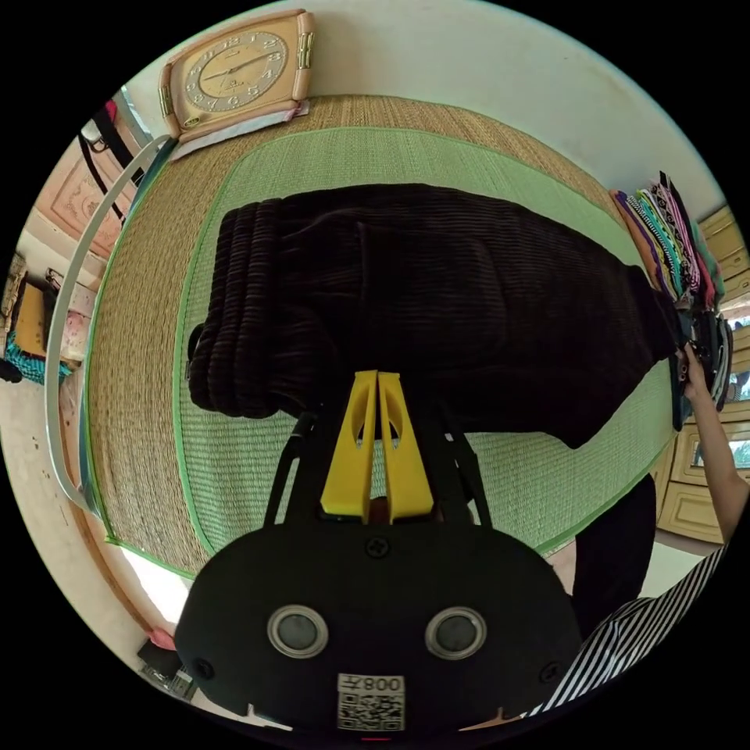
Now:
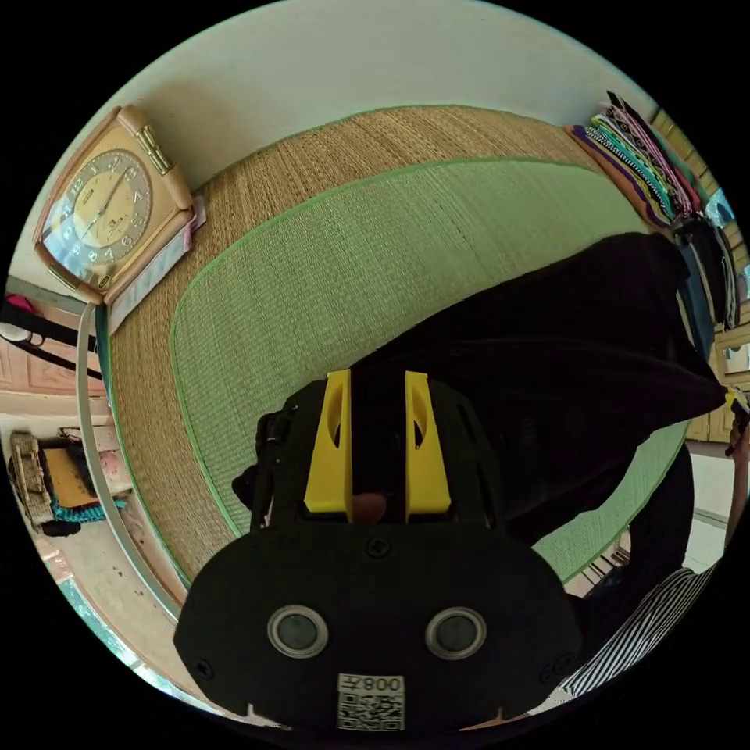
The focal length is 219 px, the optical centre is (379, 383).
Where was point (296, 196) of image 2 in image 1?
[386, 124]
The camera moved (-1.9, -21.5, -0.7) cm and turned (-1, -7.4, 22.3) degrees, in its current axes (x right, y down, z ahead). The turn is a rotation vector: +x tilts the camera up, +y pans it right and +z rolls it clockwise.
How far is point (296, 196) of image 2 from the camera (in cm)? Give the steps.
In image 1: (386, 124)
Lens distortion: too large to triangulate
Depth by eye ≈ 27.9 cm
